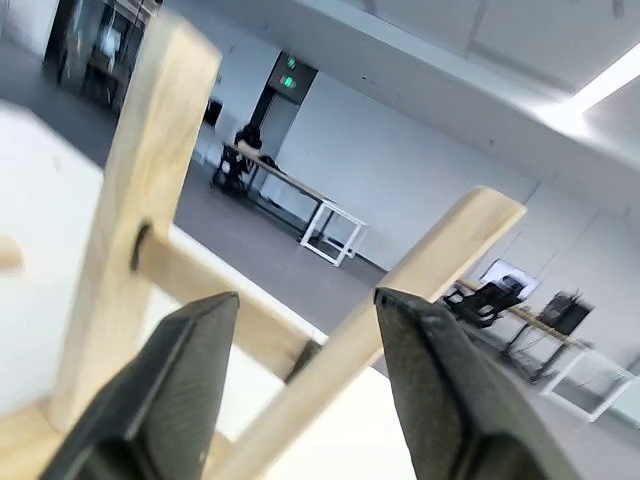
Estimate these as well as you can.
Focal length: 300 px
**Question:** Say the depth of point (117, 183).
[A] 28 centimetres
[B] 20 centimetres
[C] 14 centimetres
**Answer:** [C]

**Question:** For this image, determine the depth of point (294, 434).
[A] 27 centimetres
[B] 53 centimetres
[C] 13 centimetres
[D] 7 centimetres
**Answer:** [C]

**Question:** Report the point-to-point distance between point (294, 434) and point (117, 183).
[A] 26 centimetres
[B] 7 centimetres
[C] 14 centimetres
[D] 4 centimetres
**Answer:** [C]

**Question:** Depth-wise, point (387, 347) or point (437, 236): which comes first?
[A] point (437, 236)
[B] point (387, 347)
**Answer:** [B]

